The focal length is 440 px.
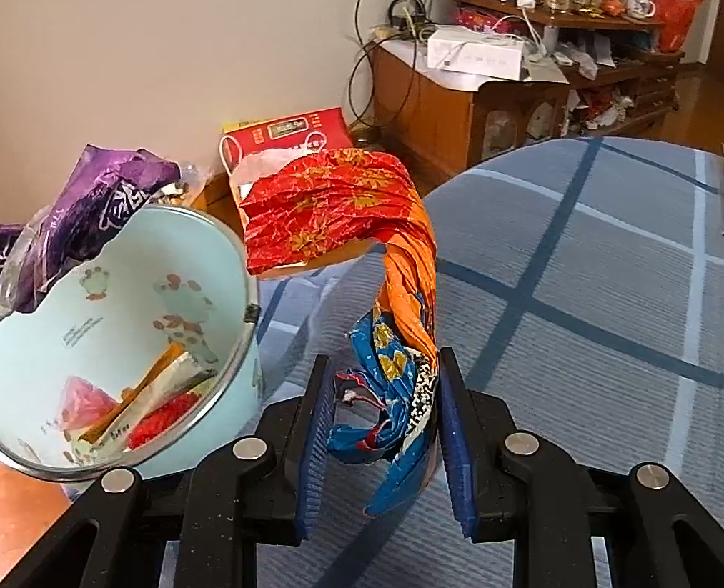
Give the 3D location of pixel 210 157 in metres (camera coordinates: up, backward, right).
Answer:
(0.417, -1.274, -0.476)

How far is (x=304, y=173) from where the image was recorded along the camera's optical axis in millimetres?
160

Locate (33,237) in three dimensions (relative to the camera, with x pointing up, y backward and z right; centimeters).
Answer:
(2.4, -17.3, -16.3)

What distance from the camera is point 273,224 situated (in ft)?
0.541

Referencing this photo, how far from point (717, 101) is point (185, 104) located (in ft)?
10.643

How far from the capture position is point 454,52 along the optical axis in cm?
95.4

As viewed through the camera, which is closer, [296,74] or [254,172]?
[254,172]

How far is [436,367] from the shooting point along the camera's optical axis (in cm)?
11.3

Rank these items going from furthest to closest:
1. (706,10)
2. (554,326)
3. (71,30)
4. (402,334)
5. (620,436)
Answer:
1. (706,10)
2. (71,30)
3. (554,326)
4. (620,436)
5. (402,334)

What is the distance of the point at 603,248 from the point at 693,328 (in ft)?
0.259

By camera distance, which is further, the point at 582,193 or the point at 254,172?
the point at 254,172

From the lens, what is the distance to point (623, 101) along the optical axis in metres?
1.417

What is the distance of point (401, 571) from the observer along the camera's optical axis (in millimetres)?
135

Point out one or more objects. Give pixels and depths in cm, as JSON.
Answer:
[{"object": "blue checked bedspread", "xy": [671, 357], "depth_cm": 19.5}, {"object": "purple wrapper", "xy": [100, 207], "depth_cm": 18.0}]

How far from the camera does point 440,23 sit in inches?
50.29

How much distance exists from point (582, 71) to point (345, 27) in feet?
2.500

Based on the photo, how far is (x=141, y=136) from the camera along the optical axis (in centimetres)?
111.4

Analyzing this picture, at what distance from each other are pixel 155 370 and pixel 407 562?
0.845ft
